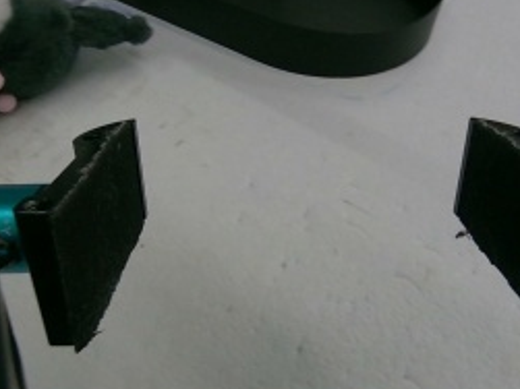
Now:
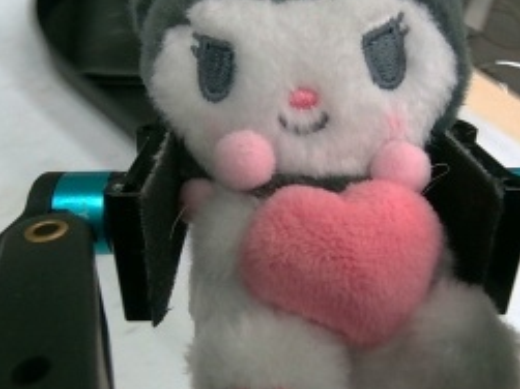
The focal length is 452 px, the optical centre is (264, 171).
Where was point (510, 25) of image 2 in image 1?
hidden
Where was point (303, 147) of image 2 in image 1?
out of view
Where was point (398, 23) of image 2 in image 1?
out of view
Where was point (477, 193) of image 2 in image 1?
on the gripper
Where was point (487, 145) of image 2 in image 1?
out of view
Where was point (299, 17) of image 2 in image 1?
out of view
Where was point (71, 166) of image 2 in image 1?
hidden
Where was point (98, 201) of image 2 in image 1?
on the gripper
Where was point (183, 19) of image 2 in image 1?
out of view
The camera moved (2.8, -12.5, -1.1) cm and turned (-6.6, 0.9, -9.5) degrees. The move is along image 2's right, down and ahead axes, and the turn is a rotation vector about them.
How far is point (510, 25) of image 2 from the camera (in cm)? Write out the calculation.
Match in image 1: hidden, so can't triangulate
Estimated depth ≈ 152.8 cm
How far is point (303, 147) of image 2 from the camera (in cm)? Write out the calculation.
Match in image 1: out of view, so can't triangulate
Estimated depth ≈ 8.5 cm
